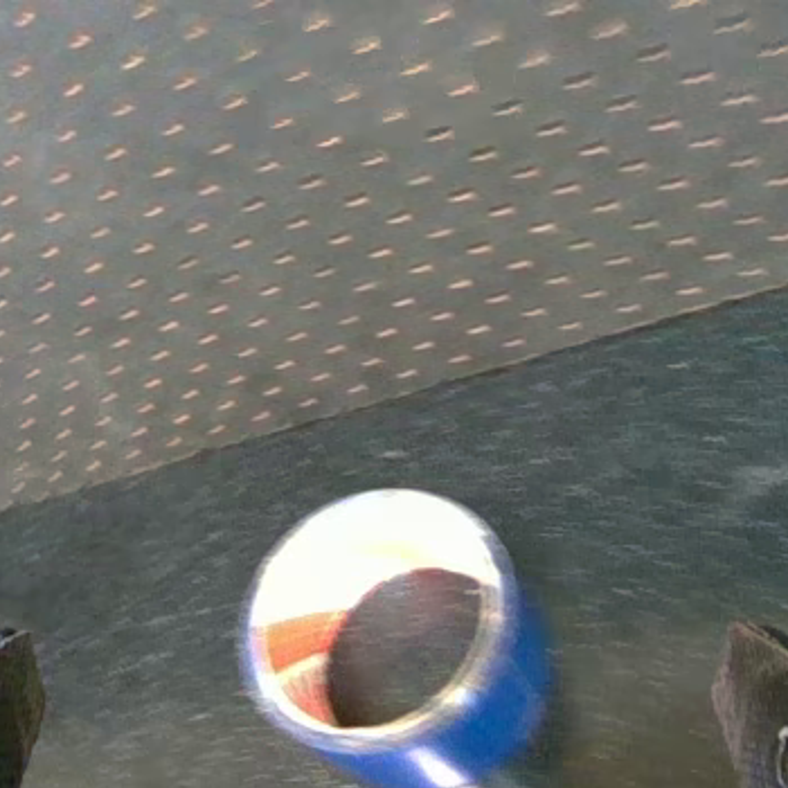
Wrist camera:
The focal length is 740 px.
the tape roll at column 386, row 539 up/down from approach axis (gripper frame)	Down by 0.098 metres.
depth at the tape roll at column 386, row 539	0.275 metres.
